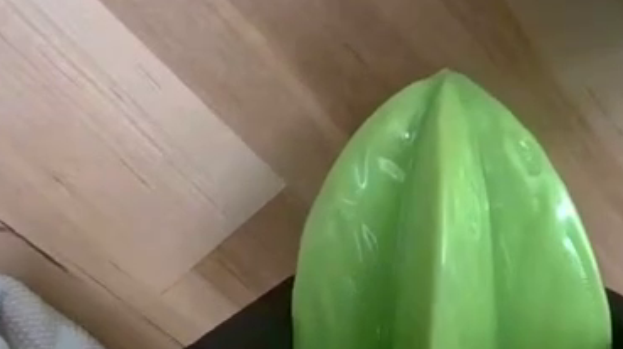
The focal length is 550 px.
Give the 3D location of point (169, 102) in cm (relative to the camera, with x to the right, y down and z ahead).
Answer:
(-2.6, -1.3, 10.7)

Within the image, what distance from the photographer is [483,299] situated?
7.2 centimetres

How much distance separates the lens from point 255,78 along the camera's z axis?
0.334 ft

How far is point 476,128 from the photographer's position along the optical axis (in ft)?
0.249

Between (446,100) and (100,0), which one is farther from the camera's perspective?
(100,0)

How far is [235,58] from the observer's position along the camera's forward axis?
101 millimetres

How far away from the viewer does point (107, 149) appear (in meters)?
0.115

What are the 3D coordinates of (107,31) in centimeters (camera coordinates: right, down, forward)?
(-3.6, -2.5, 10.4)

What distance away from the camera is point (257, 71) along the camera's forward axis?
0.101m

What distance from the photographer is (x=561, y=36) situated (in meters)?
0.087

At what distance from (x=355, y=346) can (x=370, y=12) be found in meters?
0.054

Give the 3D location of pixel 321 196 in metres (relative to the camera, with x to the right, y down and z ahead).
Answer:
(0.002, 0.003, 0.083)

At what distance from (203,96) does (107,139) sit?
0.90 inches

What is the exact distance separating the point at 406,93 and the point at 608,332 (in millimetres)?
46

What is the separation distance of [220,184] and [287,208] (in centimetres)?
1.4

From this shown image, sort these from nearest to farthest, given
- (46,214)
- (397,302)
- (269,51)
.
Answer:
(397,302)
(269,51)
(46,214)

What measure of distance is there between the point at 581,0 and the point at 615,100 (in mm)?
18

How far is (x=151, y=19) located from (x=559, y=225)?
77 mm

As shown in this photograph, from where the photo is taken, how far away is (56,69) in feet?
0.361

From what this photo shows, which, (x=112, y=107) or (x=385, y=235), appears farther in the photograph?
(x=112, y=107)

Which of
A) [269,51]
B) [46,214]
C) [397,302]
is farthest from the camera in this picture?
[46,214]

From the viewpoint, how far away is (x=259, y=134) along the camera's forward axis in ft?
0.349

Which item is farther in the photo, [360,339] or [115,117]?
[115,117]
